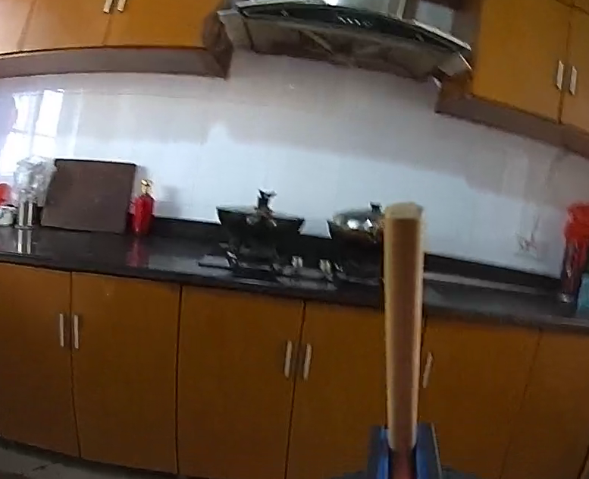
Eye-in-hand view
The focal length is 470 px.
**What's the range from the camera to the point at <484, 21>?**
approx. 147.0 cm

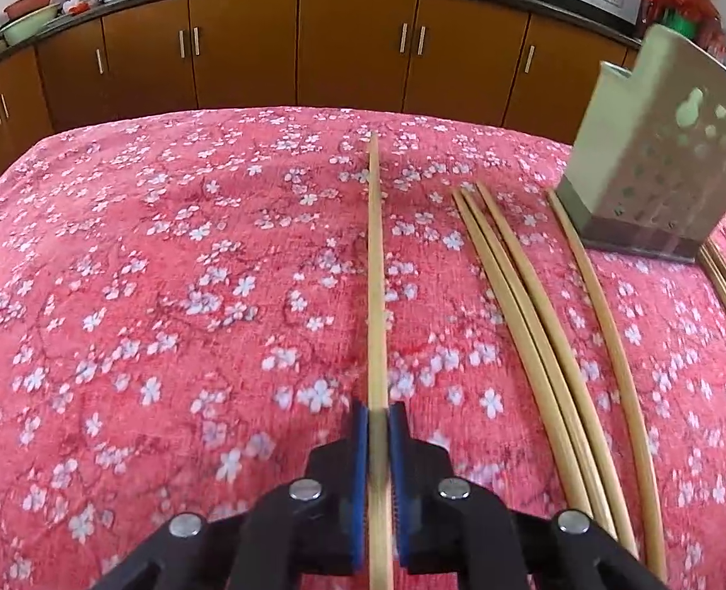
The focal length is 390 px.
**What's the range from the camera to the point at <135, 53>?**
approx. 102.2 cm

